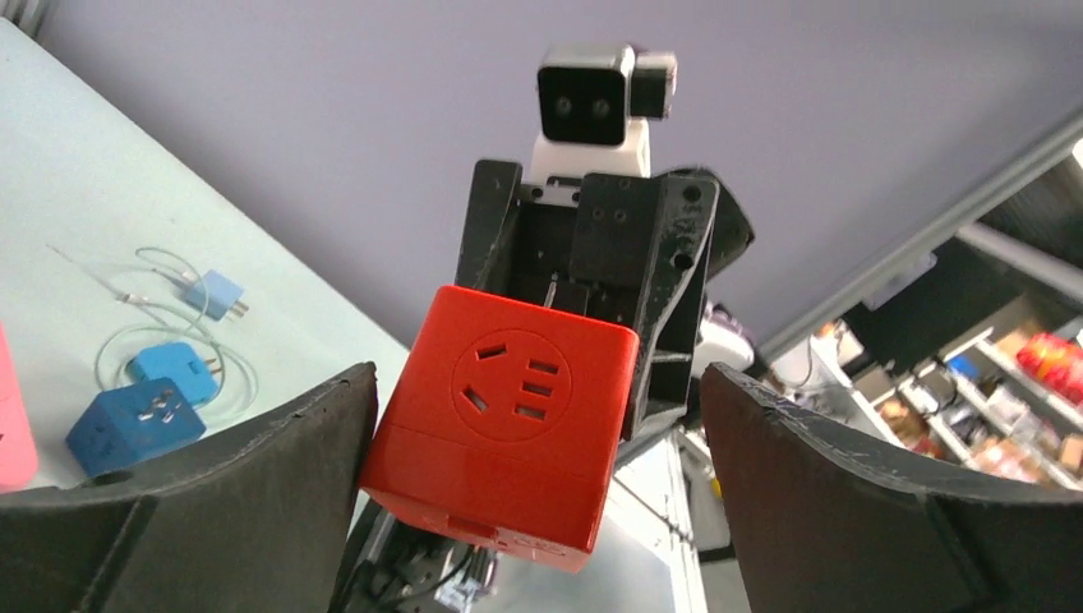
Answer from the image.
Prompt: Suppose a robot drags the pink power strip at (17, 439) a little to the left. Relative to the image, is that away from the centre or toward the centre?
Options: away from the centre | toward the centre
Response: away from the centre

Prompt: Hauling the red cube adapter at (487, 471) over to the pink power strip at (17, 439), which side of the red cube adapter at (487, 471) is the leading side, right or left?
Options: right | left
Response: left

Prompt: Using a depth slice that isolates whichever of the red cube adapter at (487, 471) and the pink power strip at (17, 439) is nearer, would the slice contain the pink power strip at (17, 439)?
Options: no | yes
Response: no

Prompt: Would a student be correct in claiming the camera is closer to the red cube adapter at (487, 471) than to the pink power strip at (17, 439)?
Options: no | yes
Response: yes

